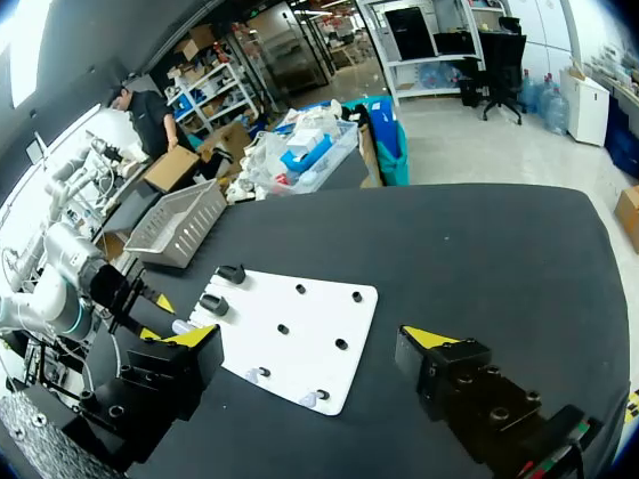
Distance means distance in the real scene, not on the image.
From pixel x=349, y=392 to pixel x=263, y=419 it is 11 cm.
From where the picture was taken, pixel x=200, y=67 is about 267 cm away.
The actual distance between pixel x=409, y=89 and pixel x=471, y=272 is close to 311 cm.
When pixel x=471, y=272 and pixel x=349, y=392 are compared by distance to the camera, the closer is pixel x=349, y=392.
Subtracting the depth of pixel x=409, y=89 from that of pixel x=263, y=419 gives -226 cm.
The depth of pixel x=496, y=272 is 23 cm.
